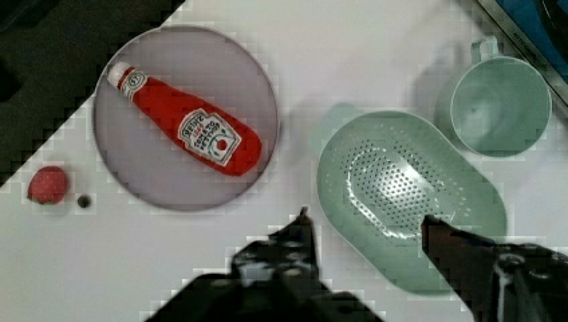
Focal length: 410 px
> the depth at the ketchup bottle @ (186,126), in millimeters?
517 millimeters.
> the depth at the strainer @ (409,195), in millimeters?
545 millimeters.
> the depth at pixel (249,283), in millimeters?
113 millimeters.
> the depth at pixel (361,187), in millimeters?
546 millimeters.
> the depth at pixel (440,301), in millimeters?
583 millimeters.
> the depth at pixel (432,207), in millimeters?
543 millimeters.
